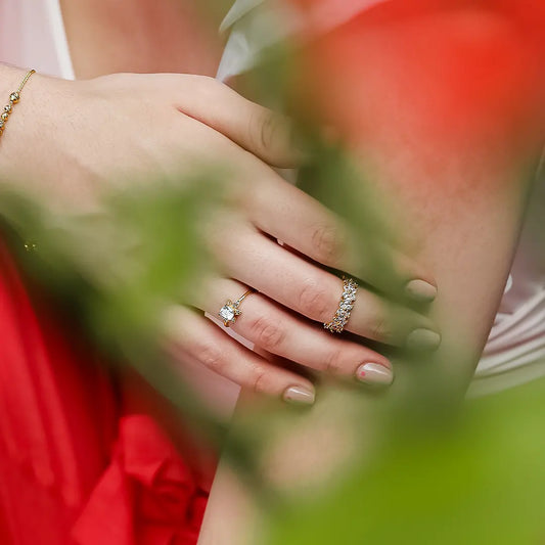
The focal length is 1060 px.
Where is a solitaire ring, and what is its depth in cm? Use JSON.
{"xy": [232, 310], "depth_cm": 37.6}
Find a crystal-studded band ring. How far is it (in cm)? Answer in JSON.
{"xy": [344, 307], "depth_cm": 34.4}
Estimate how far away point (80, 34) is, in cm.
40.3
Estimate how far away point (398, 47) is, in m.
0.258
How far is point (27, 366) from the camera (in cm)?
41.4
